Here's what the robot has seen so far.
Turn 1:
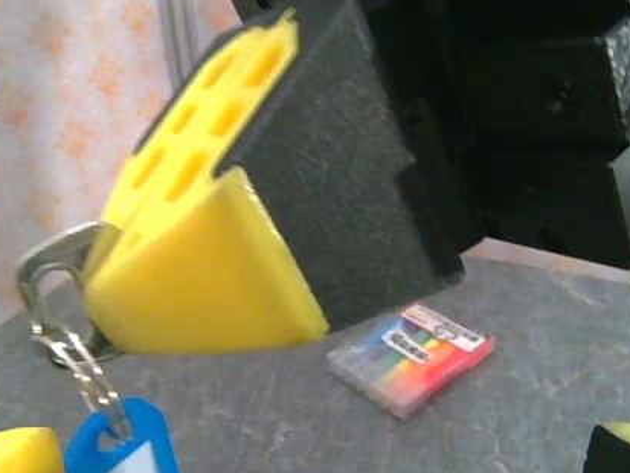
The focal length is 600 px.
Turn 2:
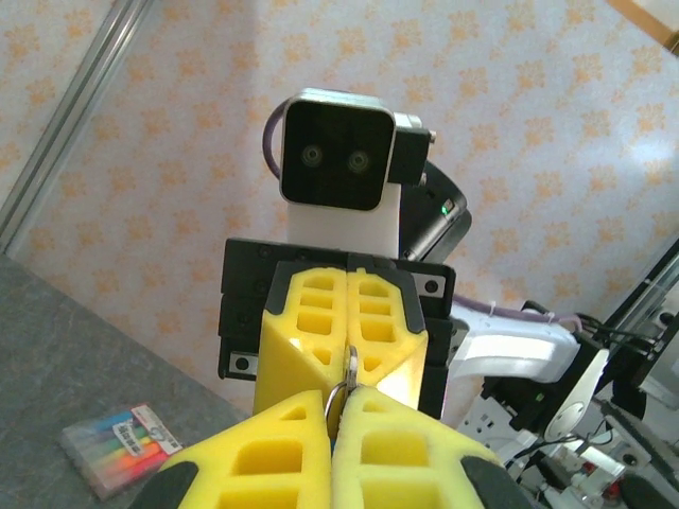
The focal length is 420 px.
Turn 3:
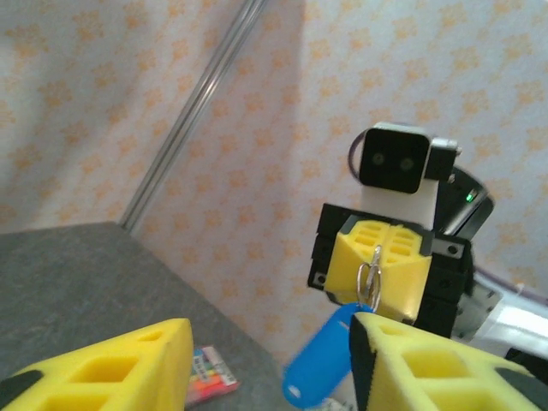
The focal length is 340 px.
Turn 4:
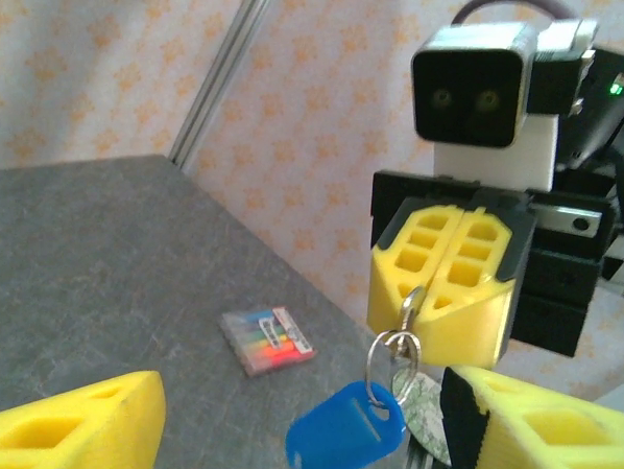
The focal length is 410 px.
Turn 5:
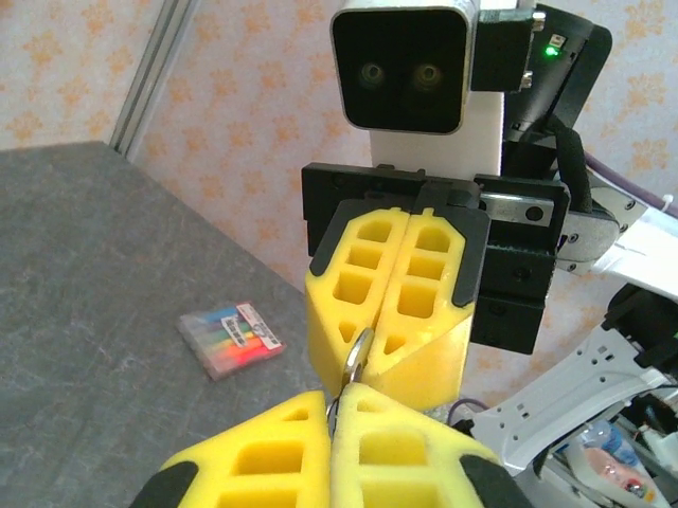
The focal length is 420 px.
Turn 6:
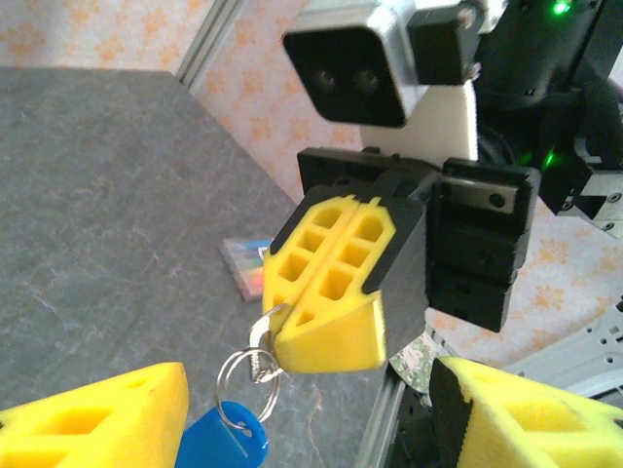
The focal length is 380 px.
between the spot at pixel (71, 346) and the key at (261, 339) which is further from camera spot at pixel (71, 346)
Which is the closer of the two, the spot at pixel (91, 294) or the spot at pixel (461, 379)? spot at pixel (461, 379)
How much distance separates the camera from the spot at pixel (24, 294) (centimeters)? 35.7
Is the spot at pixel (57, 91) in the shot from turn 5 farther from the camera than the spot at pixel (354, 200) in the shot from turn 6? Yes.
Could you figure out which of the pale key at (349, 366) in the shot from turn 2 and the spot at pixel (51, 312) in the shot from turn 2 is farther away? spot at pixel (51, 312) in the shot from turn 2
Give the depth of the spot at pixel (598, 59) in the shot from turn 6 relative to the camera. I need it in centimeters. 18.2
